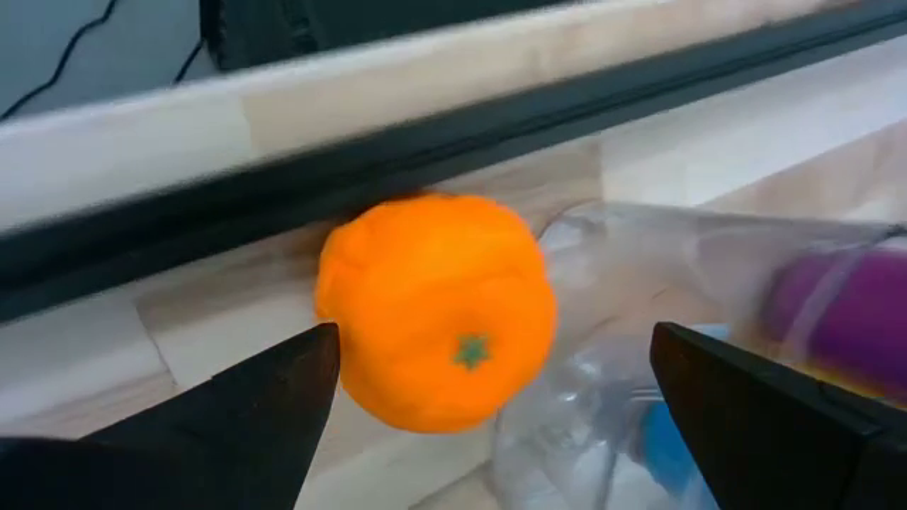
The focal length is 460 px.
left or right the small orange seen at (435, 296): Left
